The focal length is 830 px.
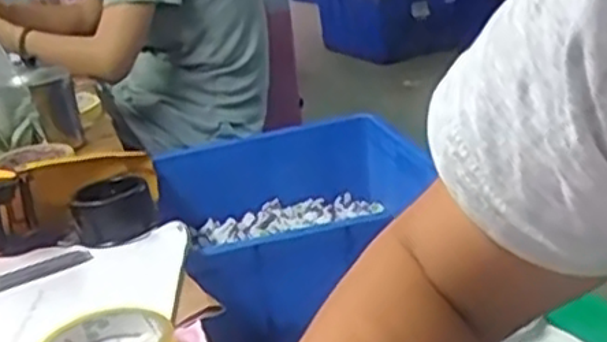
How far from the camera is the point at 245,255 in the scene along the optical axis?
3.541 feet

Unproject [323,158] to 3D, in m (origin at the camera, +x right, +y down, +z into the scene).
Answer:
(0.038, -0.025, 1.604)

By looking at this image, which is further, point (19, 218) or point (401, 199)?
point (401, 199)

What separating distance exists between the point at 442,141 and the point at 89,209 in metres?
0.493

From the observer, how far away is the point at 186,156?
1581mm

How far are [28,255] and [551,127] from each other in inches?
23.29

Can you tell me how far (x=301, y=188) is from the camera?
1.584 meters

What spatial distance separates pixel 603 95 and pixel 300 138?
4.519ft

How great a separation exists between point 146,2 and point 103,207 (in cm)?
90.9

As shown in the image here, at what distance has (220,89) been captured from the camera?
5.468ft

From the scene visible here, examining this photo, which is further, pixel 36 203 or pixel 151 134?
pixel 151 134

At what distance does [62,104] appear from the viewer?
1.069 metres

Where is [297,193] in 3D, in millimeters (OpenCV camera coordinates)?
(-12, 43, 1580)

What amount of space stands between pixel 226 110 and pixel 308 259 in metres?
0.589

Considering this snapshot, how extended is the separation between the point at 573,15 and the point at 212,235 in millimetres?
1281

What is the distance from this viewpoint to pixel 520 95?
0.949 ft

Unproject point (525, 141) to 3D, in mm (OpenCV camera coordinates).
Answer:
(78, -10, 291)

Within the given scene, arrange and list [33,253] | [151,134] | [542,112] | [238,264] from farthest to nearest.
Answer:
1. [151,134]
2. [238,264]
3. [33,253]
4. [542,112]

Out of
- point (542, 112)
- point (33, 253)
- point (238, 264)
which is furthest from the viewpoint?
point (238, 264)

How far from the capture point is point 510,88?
0.962ft

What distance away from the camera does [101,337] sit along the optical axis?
1.929 feet

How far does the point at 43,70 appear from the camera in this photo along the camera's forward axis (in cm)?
104.9

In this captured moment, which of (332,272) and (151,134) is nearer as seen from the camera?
(332,272)
